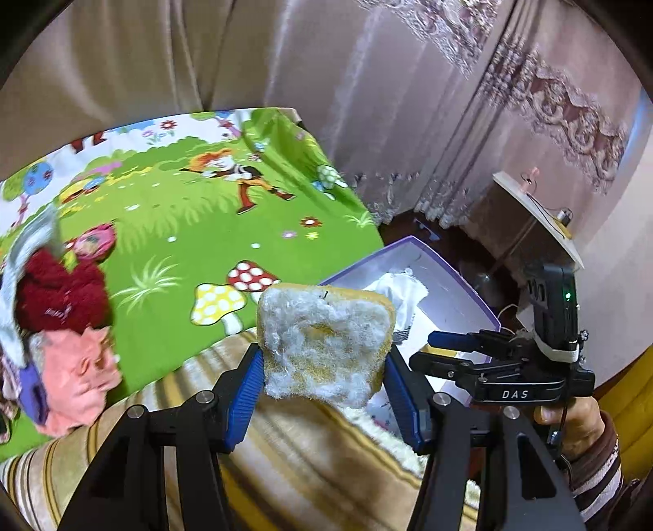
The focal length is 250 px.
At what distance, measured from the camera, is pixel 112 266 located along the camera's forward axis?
241mm

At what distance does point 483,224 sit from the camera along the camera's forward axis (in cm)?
158.6

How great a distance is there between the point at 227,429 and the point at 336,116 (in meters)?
0.855

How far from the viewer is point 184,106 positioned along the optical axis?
1.580 feet

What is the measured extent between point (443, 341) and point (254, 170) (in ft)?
1.478

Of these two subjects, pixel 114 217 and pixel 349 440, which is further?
pixel 114 217

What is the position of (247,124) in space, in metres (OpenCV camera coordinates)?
(-0.184, -0.392, 0.521)

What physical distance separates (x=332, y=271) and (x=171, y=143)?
1.714 feet

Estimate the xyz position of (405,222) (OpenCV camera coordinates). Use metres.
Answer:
(0.611, -0.429, 1.727)

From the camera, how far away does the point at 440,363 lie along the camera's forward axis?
175 mm

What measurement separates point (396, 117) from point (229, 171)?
2.267 feet

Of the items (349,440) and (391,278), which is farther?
(391,278)

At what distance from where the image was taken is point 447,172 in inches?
55.92

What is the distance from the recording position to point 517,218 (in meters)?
1.312

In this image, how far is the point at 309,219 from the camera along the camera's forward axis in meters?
0.396

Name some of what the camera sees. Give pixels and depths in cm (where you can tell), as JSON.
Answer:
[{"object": "bright green cartoon-print sheet", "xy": [196, 212], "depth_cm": 34.3}, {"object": "white side table", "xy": [535, 212]}]

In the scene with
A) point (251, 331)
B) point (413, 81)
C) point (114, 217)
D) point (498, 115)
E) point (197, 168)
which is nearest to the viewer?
point (251, 331)

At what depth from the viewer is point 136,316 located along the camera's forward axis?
21.7 cm
